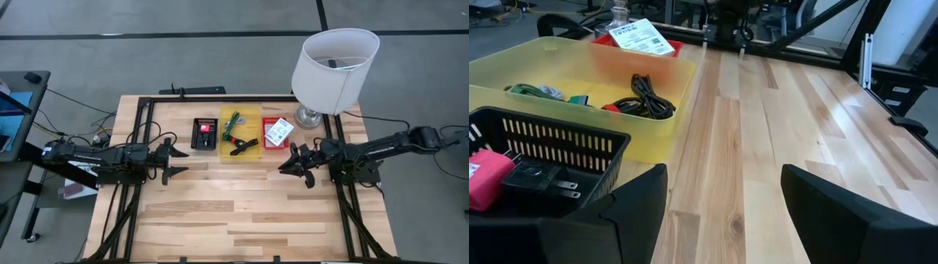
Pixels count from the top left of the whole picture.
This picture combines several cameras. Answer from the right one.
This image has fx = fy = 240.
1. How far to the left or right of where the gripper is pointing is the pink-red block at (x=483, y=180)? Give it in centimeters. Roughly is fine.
19 centimeters to the left.
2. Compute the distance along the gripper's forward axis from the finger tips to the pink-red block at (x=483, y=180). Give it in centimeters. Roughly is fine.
Roughly 7 centimeters.
